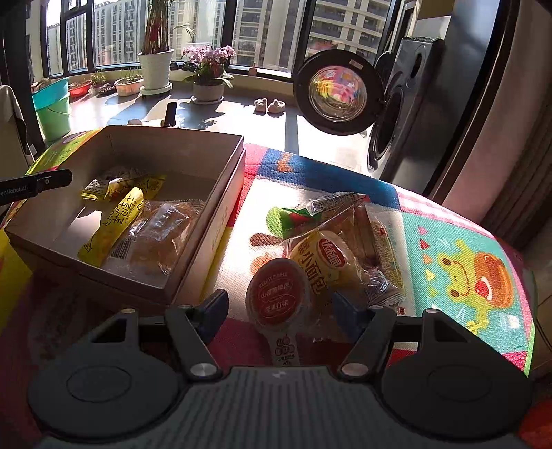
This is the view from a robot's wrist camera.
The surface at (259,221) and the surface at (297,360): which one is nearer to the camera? The surface at (297,360)
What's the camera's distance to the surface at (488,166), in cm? 37 cm
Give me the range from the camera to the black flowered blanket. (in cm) Black flowered blanket not found
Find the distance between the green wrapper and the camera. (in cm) 27 cm
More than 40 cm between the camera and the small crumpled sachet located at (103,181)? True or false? False
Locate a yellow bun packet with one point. (324,256)
